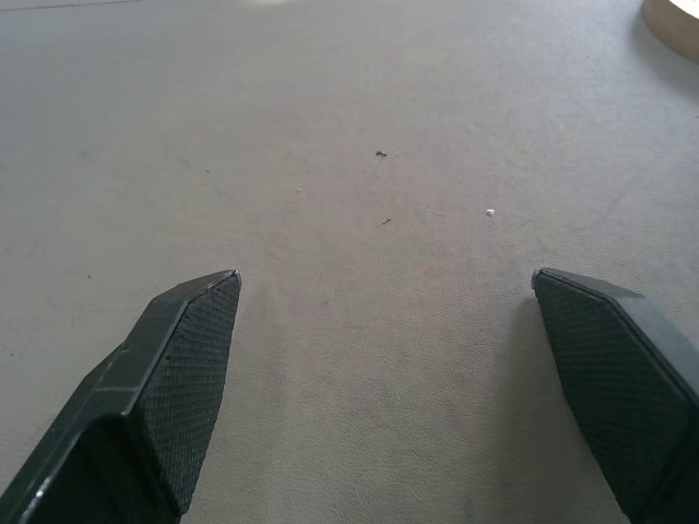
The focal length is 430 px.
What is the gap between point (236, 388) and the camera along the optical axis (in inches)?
3.75

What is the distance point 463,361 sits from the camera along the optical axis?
9.6cm

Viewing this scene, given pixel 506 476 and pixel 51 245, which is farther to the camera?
pixel 51 245

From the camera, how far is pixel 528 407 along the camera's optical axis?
89 millimetres

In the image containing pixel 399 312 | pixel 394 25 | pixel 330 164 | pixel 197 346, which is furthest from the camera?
pixel 394 25

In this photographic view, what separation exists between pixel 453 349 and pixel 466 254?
0.091ft

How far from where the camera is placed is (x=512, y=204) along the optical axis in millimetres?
122

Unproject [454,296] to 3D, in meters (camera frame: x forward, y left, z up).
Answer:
(0.106, -0.026, -0.008)

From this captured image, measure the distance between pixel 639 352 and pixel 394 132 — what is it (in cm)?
10.1

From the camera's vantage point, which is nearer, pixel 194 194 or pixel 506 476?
pixel 506 476

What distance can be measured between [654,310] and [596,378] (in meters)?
0.01

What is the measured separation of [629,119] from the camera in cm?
13.8

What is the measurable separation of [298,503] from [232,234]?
0.07 m

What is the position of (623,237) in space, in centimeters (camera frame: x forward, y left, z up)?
(11.3, -7.2, 0.7)

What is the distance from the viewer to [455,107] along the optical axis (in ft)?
0.48

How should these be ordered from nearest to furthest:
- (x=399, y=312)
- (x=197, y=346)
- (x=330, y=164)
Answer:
1. (x=197, y=346)
2. (x=399, y=312)
3. (x=330, y=164)

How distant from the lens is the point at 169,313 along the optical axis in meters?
0.07

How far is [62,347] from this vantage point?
0.10 m

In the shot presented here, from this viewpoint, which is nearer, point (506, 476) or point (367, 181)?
point (506, 476)

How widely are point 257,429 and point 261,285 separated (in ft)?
0.12

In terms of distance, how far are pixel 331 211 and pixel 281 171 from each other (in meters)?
0.02

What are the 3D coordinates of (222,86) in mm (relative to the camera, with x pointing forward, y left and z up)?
(163, 49, 67)

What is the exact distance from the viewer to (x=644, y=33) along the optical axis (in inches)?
6.49
